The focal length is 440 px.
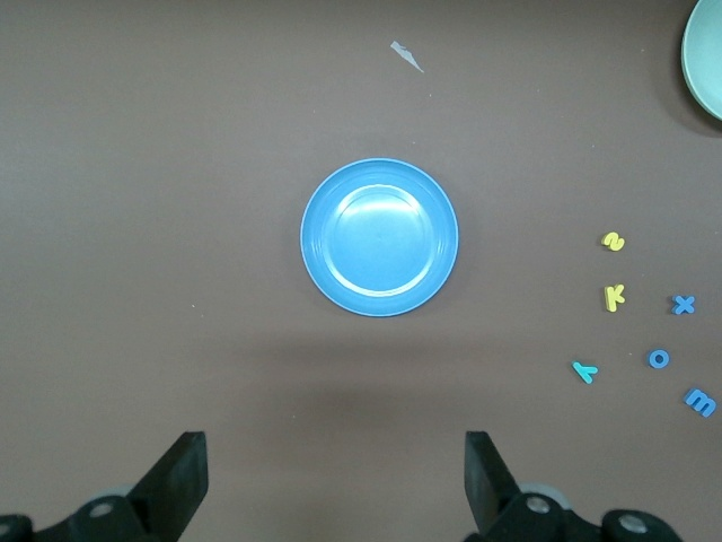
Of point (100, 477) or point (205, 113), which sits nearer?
point (205, 113)

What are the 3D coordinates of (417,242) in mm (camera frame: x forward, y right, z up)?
(560, 68, 43)

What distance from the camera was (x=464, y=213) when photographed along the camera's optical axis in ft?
1.86

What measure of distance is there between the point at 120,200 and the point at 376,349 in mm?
396

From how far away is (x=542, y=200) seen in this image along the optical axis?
56.2cm

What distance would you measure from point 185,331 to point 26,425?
26.9 cm

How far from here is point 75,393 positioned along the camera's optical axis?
603mm

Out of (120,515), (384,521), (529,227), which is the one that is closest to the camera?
(120,515)

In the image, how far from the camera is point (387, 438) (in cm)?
59.2

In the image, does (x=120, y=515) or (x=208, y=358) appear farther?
(x=208, y=358)

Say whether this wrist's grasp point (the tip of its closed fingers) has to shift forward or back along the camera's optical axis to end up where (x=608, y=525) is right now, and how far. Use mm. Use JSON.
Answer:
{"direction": "back", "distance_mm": 68}

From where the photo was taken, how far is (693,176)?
553 mm

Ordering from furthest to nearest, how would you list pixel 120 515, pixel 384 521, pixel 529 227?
pixel 384 521 > pixel 529 227 > pixel 120 515

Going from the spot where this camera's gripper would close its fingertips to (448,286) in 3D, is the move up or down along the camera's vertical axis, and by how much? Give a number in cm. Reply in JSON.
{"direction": "up", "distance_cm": 4.9}

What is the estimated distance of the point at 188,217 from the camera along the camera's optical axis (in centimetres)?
57.9

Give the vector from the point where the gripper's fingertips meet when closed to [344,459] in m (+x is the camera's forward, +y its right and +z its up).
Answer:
(0.432, -0.017, -0.188)

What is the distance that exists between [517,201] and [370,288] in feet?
0.72

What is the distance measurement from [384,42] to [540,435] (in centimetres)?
55.5

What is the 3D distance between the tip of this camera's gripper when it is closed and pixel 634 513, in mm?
98

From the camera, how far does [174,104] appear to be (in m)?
0.57

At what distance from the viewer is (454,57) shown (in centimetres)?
55.2

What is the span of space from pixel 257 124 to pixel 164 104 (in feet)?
0.42

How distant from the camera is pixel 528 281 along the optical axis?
0.57m

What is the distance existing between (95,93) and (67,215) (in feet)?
0.54

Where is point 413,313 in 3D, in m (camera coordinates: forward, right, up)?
(0.578, 0.065, -0.049)

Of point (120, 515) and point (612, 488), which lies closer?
point (120, 515)

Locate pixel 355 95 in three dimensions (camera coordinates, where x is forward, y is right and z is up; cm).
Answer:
(55.9, -1.1, 23.1)
